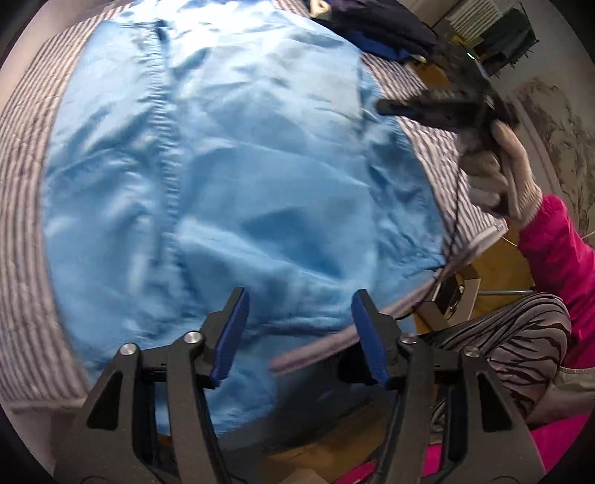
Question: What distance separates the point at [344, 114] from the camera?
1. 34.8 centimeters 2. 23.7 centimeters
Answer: 2.

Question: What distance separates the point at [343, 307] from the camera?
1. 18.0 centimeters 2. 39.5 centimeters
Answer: 1.

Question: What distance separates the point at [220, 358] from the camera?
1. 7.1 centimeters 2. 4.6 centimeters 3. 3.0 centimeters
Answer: 1.

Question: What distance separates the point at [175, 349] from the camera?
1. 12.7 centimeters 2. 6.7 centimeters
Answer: 2.

